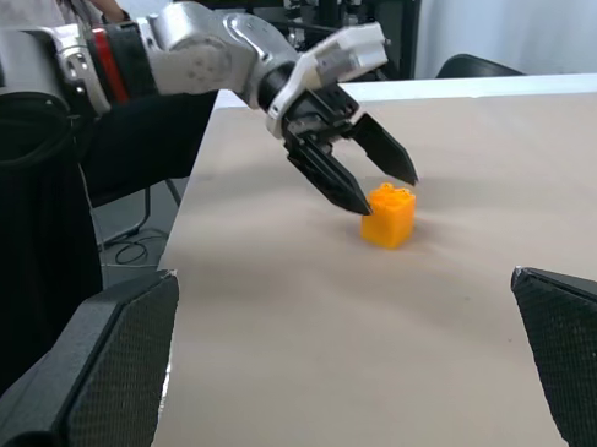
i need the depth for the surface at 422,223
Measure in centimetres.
Close to 40.5 cm.

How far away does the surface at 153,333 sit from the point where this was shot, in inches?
Its depth is about 3.4 in.

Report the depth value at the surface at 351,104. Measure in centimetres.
37.8 cm.

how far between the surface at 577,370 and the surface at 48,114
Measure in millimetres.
They're about 366 mm apart.

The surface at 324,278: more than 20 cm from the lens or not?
yes

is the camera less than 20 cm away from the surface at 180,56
no

